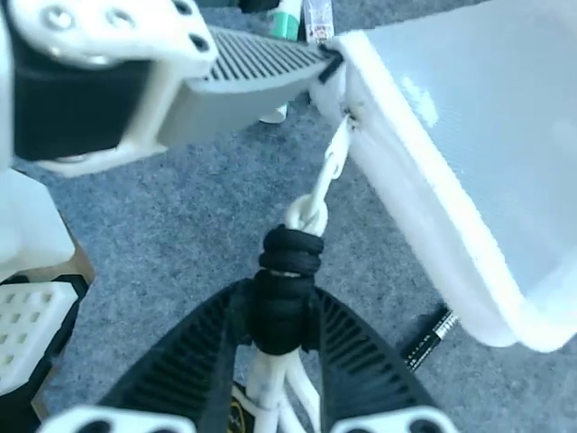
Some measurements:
Give me the range from the camera to the black pen at column 426, row 339. The black pen at column 426, row 339 sits about 20.7 cm away.
How far does the camera sit from the point at column 37, row 73? Approximately 6.0 cm.
How far is the point at column 196, row 218 from me, looking through this camera? Estimated at 22.0 cm.
Tell me how far into the scene the point at column 35, row 137 sits, measured from the camera. That's 7.2 cm.
In this picture, how far from the camera is the point at column 136, row 276? Around 21.2 cm.
Guess how far the point at column 21, row 277 is from the lens. About 20.3 cm from the camera.
